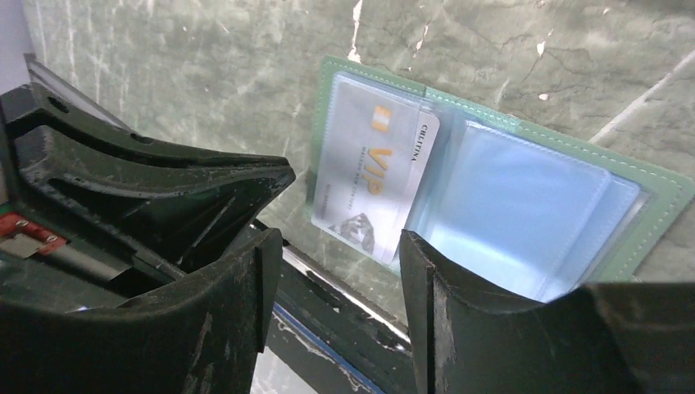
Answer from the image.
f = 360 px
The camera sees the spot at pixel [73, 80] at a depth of 41.6 centimeters.
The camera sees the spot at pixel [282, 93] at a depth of 21.7 centimeters.
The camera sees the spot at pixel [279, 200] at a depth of 25.1 centimeters.
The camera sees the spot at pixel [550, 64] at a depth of 13.0 centimeters.
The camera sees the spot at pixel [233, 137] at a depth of 26.0 centimeters.
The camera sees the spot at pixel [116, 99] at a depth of 36.0 centimeters.
